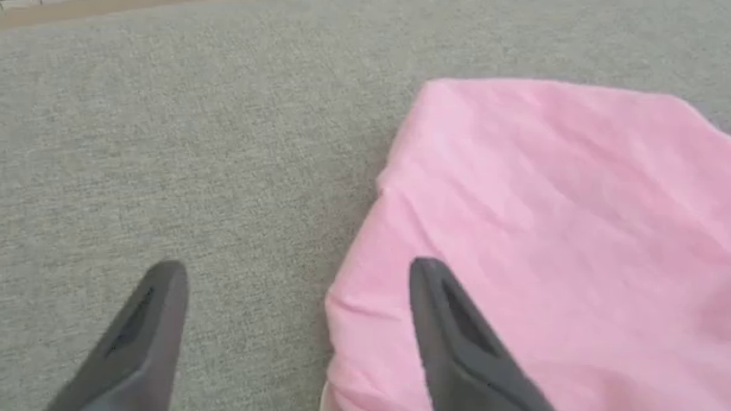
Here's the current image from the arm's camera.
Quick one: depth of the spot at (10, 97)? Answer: approximately 0.220 meters
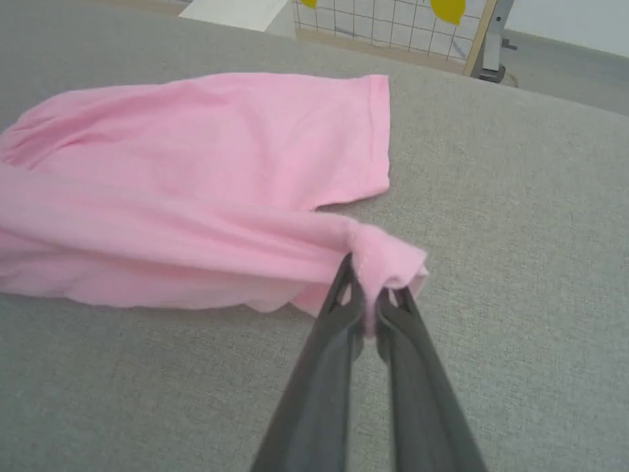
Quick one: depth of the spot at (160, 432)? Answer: approximately 0.215 meters
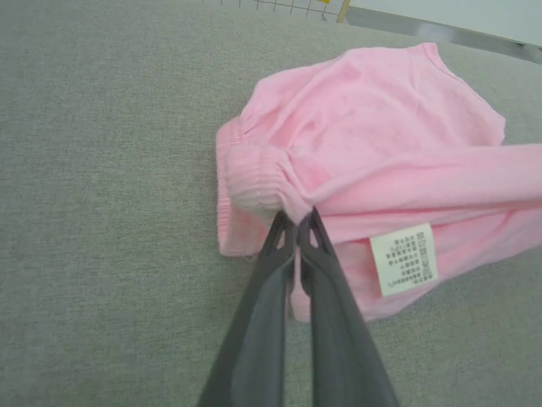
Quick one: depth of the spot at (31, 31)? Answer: approximately 0.227 meters
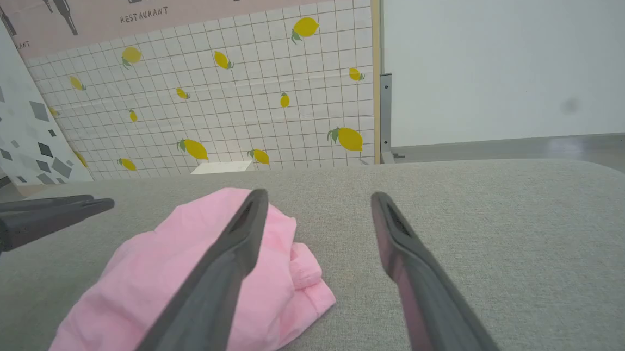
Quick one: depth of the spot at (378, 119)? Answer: approximately 0.860 meters
